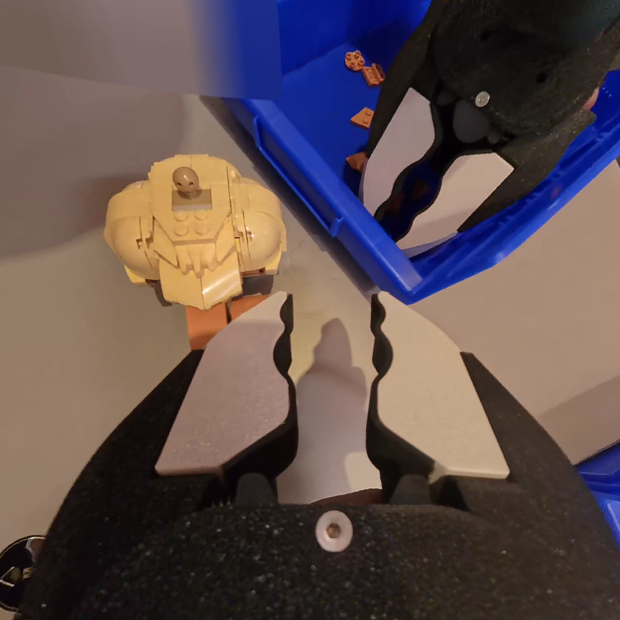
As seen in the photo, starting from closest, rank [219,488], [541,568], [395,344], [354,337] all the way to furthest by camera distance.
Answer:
[541,568]
[219,488]
[395,344]
[354,337]

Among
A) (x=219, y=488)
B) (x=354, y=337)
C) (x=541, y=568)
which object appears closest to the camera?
(x=541, y=568)

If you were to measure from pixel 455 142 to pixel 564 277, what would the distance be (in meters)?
0.148

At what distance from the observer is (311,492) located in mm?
192

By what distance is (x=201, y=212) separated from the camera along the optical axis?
0.137 m

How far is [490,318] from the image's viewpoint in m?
0.228

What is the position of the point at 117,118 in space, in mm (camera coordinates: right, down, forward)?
(-132, -133, 230)

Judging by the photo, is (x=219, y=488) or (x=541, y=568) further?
(x=219, y=488)

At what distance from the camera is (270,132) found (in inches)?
7.25

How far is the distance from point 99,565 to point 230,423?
0.098 feet

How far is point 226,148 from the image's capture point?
0.234 m

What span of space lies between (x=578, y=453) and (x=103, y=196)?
15.04 inches

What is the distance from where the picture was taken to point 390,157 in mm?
177

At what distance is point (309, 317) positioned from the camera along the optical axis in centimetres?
21.5

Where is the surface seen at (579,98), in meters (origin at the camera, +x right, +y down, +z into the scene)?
(0.114, -0.088, 0.123)

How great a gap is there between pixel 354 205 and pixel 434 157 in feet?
0.355

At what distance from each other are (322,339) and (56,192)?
197 millimetres

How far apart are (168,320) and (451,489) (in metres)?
0.191

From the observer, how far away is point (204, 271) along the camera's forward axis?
0.136 meters

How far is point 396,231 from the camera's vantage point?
231mm

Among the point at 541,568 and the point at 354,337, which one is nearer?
the point at 541,568

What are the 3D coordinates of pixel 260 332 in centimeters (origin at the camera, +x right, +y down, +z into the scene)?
(-1.5, 0.7, 10.1)
